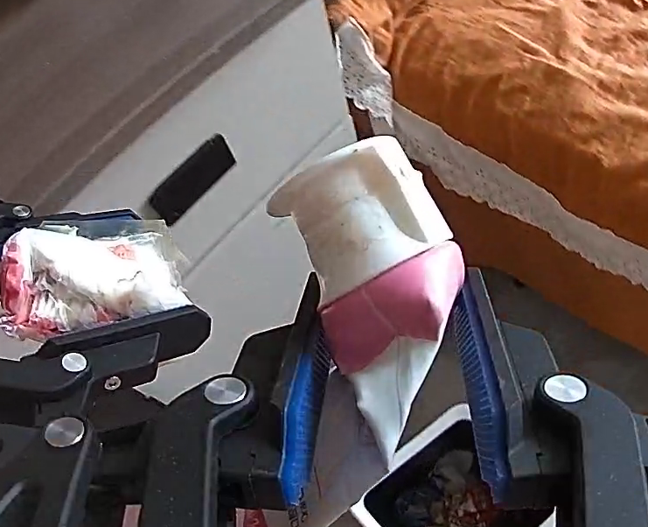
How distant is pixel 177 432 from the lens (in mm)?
73

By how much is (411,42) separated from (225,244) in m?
0.398

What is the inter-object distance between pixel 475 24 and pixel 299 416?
691 millimetres

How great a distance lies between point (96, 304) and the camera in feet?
0.516

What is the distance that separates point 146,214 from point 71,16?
7.52 inches

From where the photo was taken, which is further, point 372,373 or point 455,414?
point 455,414

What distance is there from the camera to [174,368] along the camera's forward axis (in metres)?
0.500

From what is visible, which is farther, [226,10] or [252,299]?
[252,299]

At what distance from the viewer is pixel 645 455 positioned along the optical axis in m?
0.064

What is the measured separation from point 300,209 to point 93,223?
11.3cm

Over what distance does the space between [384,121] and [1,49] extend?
485 mm

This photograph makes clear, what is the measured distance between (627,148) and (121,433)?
2.001 ft

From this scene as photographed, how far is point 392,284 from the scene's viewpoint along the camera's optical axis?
0.086 metres

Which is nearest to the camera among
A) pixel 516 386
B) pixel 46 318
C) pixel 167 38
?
pixel 516 386

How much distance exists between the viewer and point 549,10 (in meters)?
0.636

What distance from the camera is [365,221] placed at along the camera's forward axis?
0.297 ft

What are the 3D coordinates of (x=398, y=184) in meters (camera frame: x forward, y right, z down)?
(0.091, 0.013, -0.014)

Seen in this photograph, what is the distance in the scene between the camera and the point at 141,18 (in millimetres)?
356

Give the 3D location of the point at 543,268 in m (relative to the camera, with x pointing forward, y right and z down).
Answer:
(0.770, 0.330, 0.015)

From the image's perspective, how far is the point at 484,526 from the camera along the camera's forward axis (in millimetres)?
745

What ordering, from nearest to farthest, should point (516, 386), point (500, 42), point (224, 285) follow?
point (516, 386), point (224, 285), point (500, 42)

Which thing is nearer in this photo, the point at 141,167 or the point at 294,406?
the point at 294,406

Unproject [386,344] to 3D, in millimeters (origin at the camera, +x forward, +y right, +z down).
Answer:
(91, 10, 14)
